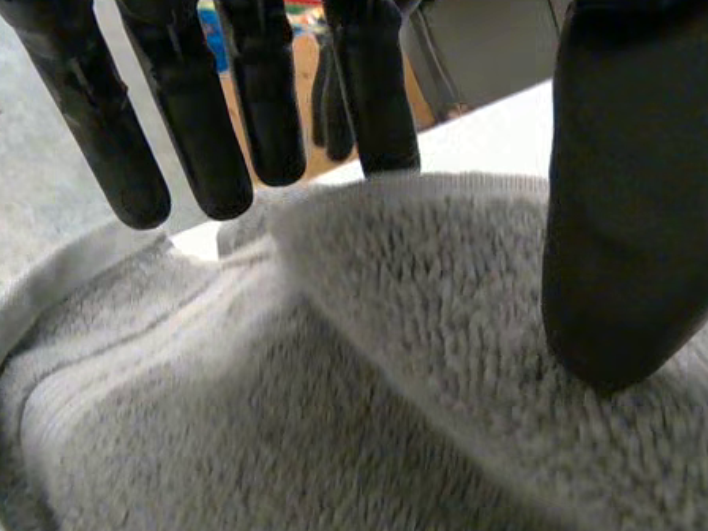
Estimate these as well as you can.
Would pixel (59, 131) be farther from the viewpoint than pixel (11, 220)? Return a boolean. Answer: true
Pixel (2, 154) is how far from the camera? Roughly is fine. Tell me briefly. Answer: 839 mm or so.
distance from camera to pixel (5, 201)? Roughly is fine. Tell me briefly. Answer: The camera is 821 mm from pixel (5, 201).
How far from the camera would you say pixel (5, 184) is? Roughly is fine. Tell me briefly. Answer: Looks like 829 mm.
Between pixel (59, 131) and pixel (5, 201), how far is it? Roughly is fine. Tell me briefly. Answer: They're about 172 mm apart.
